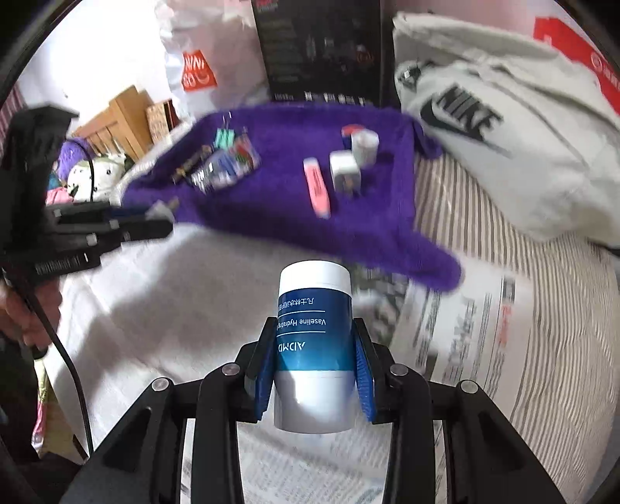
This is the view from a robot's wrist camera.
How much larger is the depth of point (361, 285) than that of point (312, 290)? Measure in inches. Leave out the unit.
3
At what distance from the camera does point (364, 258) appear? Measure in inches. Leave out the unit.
7
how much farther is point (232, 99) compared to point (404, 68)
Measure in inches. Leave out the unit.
4
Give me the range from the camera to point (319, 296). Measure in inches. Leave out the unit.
4
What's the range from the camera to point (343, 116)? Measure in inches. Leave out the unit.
11
